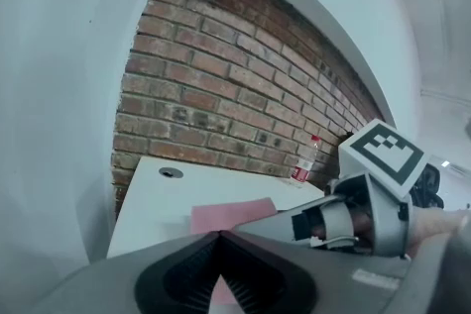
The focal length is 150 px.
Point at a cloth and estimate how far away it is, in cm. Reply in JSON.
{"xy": [231, 216], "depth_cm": 15.3}
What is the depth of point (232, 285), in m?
0.089
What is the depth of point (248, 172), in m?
0.595
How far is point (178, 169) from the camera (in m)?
0.437
